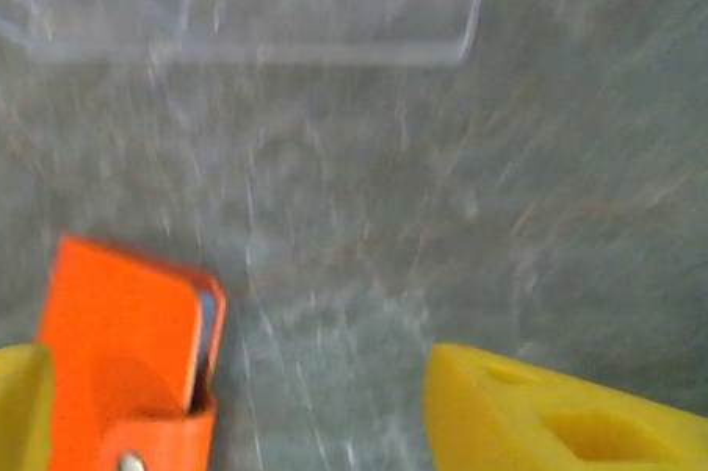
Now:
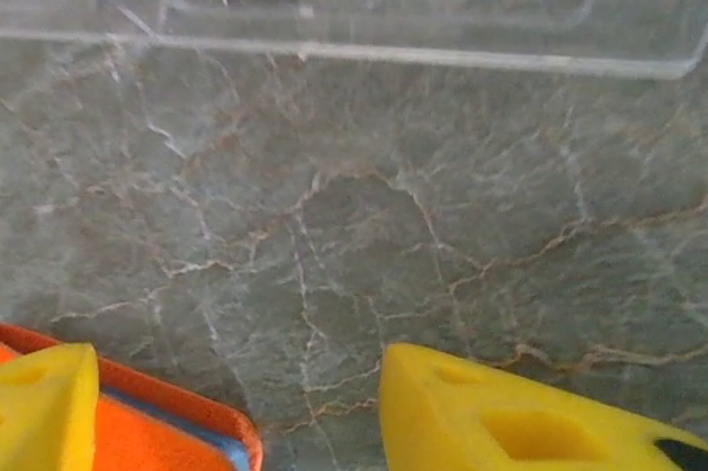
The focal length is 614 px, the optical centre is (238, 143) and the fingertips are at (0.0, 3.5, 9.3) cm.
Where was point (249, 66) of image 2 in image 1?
[229, 69]
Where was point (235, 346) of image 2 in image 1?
[210, 241]
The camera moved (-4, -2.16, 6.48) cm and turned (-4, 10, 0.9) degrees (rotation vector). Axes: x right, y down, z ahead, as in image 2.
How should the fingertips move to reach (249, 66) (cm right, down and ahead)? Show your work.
Match in image 1: (229, 69)
Lens distortion: small
With the camera's turn undone = (229, 69) rotated by (4, -10, -0.9) degrees = (118, 24)
Disparity in x = 118 − 249 = -131 px
Pixels from centre = 118 − 238 = -120 px
Depth = (focal length × move right − pixels from centre × move ahead) ÷ disparity = (614 × (-4) − (-120) × 6.48) ÷ (-131) = (-2456 − (-777.6)) ÷ (-131) = -1678.4 ÷ (-131) = 12.8 cm
Right of the camera = (x − centre x) × depth ÷ focal length = (249 − 238) × 12.8 ÷ 614 = 0.2 cm
Down from the camera = (y − centre y) × depth ÷ focal length = (66 − 143) × 12.8 ÷ 614 = -1.6 cm
Offset = (right, down, depth) − fingertips = (0.2, -1.6, 12.8) − (0.0, 3.5, 9.3) = (0.2, -5.1, 3.5) cm
Would closing now pinch that exact spot? no
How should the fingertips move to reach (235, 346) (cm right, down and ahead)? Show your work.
Match in image 1: (210, 241)
Lens distortion: small
With the camera's turn undone = (210, 241) rotated by (4, -10, -0.9) degrees = (103, 200)
Disparity in y = 200 − 346 = -146 px
Pixels from centre = 200 − 143 = 57 px
Depth = (focal length × move down − pixels from centre × move ahead) ÷ disparity = (614 × (-2.16) − 57 × 6.48) ÷ (-146) = (-1326.24 − 369.36) ÷ (-146) = -1695.6 ÷ (-146) = 11.6 cm
Right of the camera = (x − centre x) × depth ÷ focal length = (235 − 238) × 11.6 ÷ 614 = -0.1 cm
Down from the camera = (y − centre y) × depth ÷ focal length = (346 − 143) × 11.6 ÷ 614 = 3.8 cm
Offset = (right, down, depth) − fingertips = (-0.1, 3.8, 11.6) − (0.0, 3.5, 9.3) = (-0.1, 0.3, 2.3) cm
Would closing now pinch that exact spot? no
